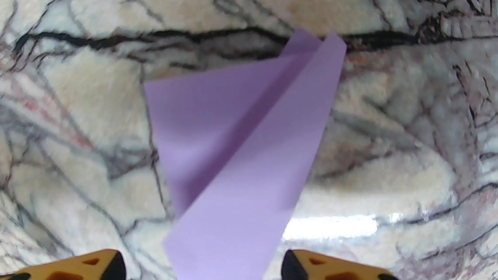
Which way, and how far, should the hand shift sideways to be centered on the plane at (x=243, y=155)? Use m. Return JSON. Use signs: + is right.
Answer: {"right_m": 0.012}
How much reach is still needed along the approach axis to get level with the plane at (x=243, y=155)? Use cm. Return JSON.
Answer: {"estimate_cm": 3.5}
